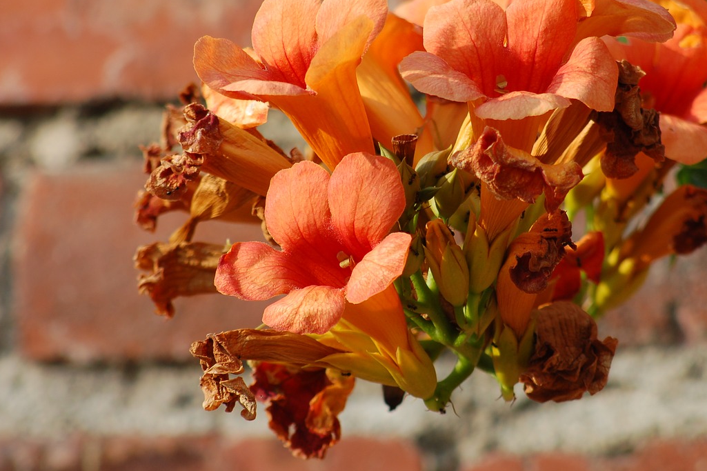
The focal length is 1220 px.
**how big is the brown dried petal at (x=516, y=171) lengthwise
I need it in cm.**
Roughly 2.7 centimeters.

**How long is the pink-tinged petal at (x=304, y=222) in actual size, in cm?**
Roughly 2.9 centimeters.

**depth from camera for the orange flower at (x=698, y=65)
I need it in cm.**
Roughly 34.7 centimeters.

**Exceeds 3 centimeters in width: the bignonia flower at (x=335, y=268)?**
Yes.

